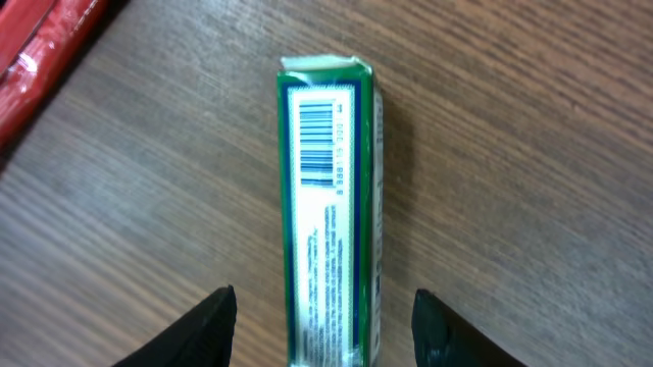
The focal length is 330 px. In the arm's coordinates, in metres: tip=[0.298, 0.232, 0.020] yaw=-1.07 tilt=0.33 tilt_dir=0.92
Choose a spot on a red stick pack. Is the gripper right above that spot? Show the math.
Red stick pack: pixel (37, 41)
Spot straight below the gripper: (322, 303)
Error right in the picture ~ -0.116 m
Error up in the picture ~ 0.084 m
Picture right, in the arm's axes = (cos(yaw), sin(yaw)) = (cos(-1.07), sin(-1.07)) = (0.480, -0.877)
Picture up, in the arm's axes = (-sin(yaw), cos(yaw)) = (0.877, 0.480)
Move = error right * picture right + error up * picture up = -0.116 * (0.480, -0.877) + 0.084 * (0.877, 0.480) = (0.018, 0.142) m
New position = tip + move = (0.298, 0.232) + (0.018, 0.142) = (0.316, 0.374) m
Length of the move = sqrt(0.018**2 + 0.142**2) = 0.143 m
Lined up (within 0.02 m)? 0.143 >= 0.02, so no
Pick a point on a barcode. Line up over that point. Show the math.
Barcode: pixel (318, 143)
Spot straight below the gripper: (322, 303)
Error right in the picture ~ -0.001 m
Error up in the picture ~ 0.046 m
Picture right, in the arm's axes = (cos(yaw), sin(yaw)) = (cos(-1.07), sin(-1.07)) = (0.480, -0.877)
Picture up, in the arm's axes = (-sin(yaw), cos(yaw)) = (0.877, 0.480)
Move = error right * picture right + error up * picture up = -0.001 * (0.480, -0.877) + 0.046 * (0.877, 0.480) = (0.040, 0.023) m
New position = tip + move = (0.298, 0.232) + (0.040, 0.023) = (0.338, 0.255) m
Length of the move = sqrt(0.040**2 + 0.023**2) = 0.046 m
Lined up before the move (within 0.02 m)? 0.046 >= 0.02, so no
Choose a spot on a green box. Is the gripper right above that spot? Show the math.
Green box: pixel (327, 224)
Spot straight below the gripper: (322, 303)
Error right in the picture ~ 0.000 m
Error up in the picture ~ 0.024 m
Picture right, in the arm's axes = (cos(yaw), sin(yaw)) = (cos(-1.07), sin(-1.07)) = (0.480, -0.877)
Picture up, in the arm's axes = (-sin(yaw), cos(yaw)) = (0.877, 0.480)
Move = error right * picture right + error up * picture up = 0.000 * (0.480, -0.877) + 0.024 * (0.877, 0.480) = (0.021, 0.012) m
New position = tip + move = (0.298, 0.232) + (0.021, 0.012) = (0.319, 0.244) m
Length of the move = sqrt(0.021**2 + 0.012**2) = 0.024 m
Lined up (within 0.02 m)? 0.024 >= 0.02, so no
